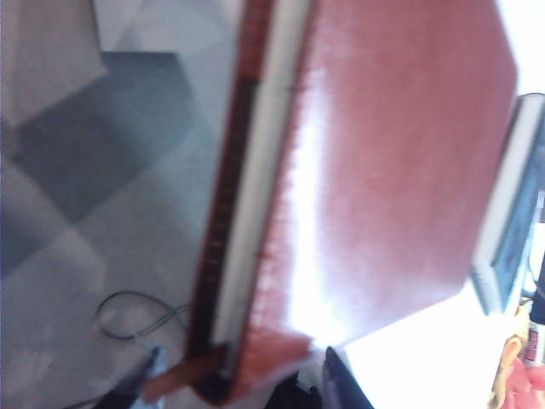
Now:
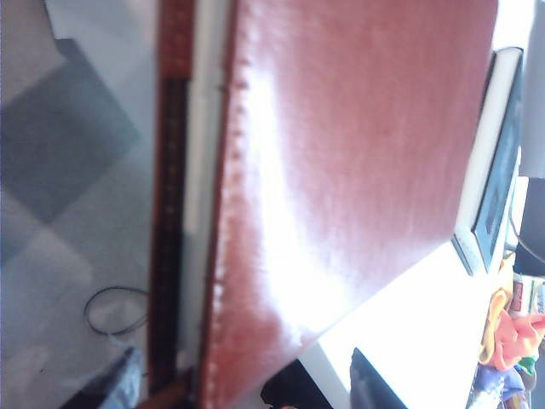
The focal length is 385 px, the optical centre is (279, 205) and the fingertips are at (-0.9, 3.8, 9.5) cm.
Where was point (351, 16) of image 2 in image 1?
[397, 52]
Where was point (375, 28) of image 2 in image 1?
[416, 68]
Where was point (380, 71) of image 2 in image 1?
[416, 107]
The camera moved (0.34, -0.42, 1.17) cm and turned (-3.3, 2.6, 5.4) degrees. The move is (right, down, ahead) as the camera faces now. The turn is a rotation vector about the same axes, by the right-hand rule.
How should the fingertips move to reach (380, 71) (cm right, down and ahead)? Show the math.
Match in image 1: (416, 107)
Lens distortion: small
With the camera's turn undone = (416, 107) rotated by (3.3, -2.6, -5.4) degrees = (388, 73)
Shift in x = 388 − 380 = 8 px, too small to triangulate
Depth by eye ≈ 10.1 cm
Right of the camera = (x − centre x) × depth ÷ focal length = (380 − 279) × 10.1 ÷ 385 = 2.6 cm
Down from the camera = (y − centre y) × depth ÷ focal length = (71 − 205) × 10.1 ÷ 385 = -3.5 cm
Offset = (right, down, depth) − fingertips = (2.6, -3.5, 10.1) − (-0.9, 3.8, 9.5) = (3.5, -7.3, 0.6) cm
Between the fingers? no
